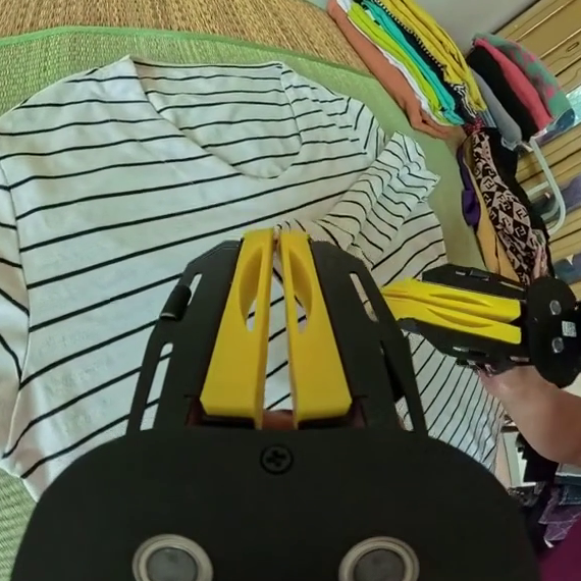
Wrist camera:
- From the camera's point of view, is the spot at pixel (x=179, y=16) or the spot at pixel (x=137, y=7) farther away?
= spot at pixel (x=179, y=16)
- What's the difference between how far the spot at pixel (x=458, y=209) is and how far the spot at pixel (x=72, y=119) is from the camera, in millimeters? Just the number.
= 374
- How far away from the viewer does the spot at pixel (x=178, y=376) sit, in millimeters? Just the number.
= 70
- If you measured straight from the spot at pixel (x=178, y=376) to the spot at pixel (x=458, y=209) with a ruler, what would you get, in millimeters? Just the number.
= 617
